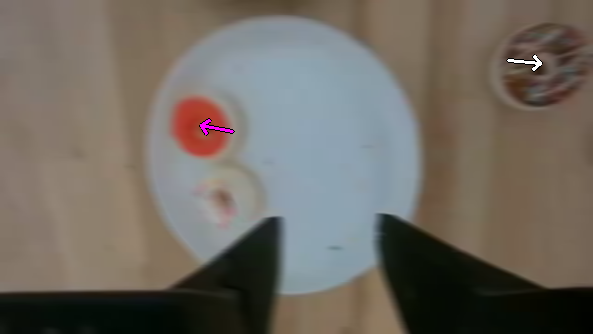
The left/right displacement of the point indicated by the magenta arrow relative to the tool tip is 8.1 centimeters to the left.
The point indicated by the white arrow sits 17.7 centimeters from the camera.
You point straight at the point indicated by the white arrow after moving 13.4 centimeters to the right and 5.5 centimeters up.
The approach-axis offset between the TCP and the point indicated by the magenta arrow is 11.8 centimeters.
